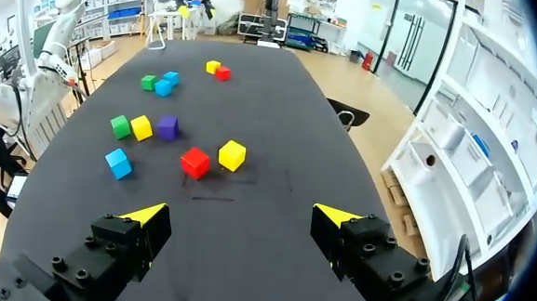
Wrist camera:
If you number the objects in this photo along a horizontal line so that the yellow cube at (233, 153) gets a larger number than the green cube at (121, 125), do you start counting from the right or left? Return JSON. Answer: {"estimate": "left"}
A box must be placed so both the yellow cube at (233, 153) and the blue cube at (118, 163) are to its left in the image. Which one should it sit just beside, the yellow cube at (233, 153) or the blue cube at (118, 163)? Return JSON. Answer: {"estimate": "the yellow cube"}
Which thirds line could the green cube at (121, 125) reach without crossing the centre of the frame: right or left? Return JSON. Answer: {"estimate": "left"}
